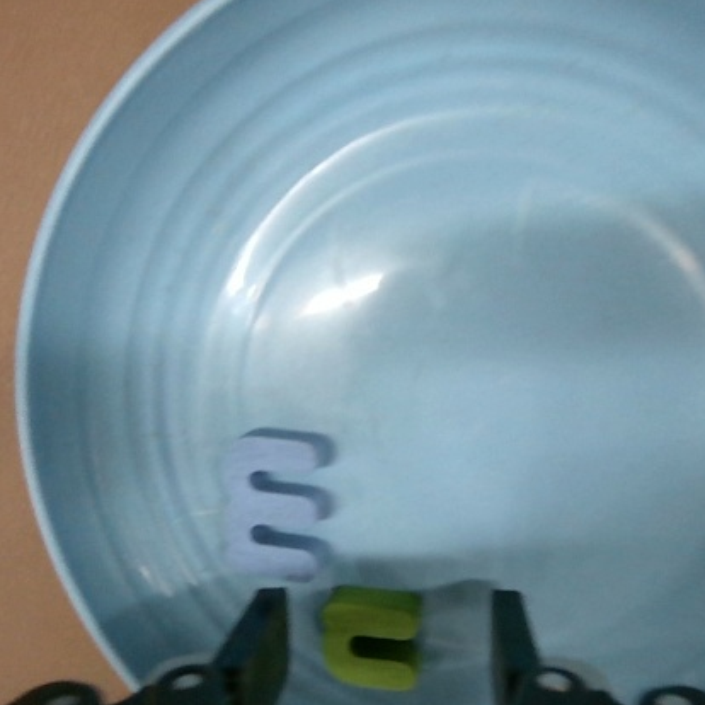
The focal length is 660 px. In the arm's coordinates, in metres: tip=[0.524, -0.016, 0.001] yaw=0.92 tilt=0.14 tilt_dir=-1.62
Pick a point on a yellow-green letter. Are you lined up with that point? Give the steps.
Yellow-green letter: at (373, 636)
Spot straight below the gripper: (386, 648)
Gap right in the image ≈ -0.003 m
Gap up in the image ≈ 0.002 m
Image right, in the arm's axes = (cos(yaw), sin(yaw)) = (cos(0.92), sin(0.92)) = (0.606, 0.796)
Image up, in the arm's axes = (-sin(yaw), cos(yaw)) = (-0.796, 0.606)
Move = gap right × image right + gap up × image up = -0.003 × (0.606, 0.796) + 0.002 × (-0.796, 0.606) = (-0.003, -0.001) m
Goal = tip + move = (0.524, -0.016) + (-0.003, -0.001) = (0.521, -0.017) m
Distance to move = √((-0.003)² + (-0.001)²) = 0.003 m
Lined up (within 0.02 m)? 0.003 < 0.02, so yes
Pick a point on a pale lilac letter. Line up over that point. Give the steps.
Pale lilac letter: at (280, 504)
Spot straight below the gripper: (386, 648)
Gap right in the image ≈ -0.023 m
Gap up in the image ≈ 0.037 m
Image right, in the arm's axes = (cos(yaw), sin(yaw)) = (cos(0.92), sin(0.92)) = (0.606, 0.796)
Image up, in the arm's axes = (-sin(yaw), cos(yaw)) = (-0.796, 0.606)
Move = gap right × image right + gap up × image up = -0.023 × (0.606, 0.796) + 0.037 × (-0.796, 0.606) = (-0.043, 0.004) m
Goal = tip + move = (0.524, -0.016) + (-0.043, 0.004) = (0.481, -0.012) m
Distance to move = √((-0.043)² + 0.004²) = 0.043 m
Lined up before the move (within 0.02 m)? 0.043 ≥ 0.02, so no
